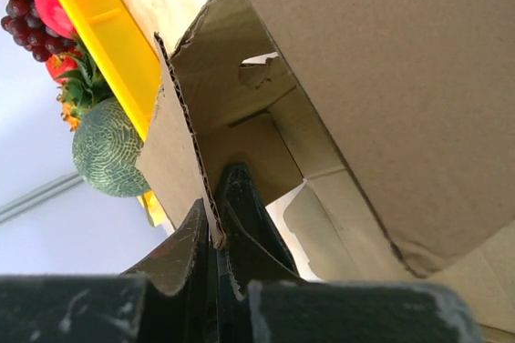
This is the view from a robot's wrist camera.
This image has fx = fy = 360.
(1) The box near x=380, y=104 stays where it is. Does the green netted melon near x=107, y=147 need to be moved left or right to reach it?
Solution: Right
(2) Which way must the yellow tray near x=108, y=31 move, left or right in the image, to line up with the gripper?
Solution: Right
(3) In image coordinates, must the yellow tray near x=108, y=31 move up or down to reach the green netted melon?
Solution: Down
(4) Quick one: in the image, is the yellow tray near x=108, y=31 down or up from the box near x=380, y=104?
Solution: Up
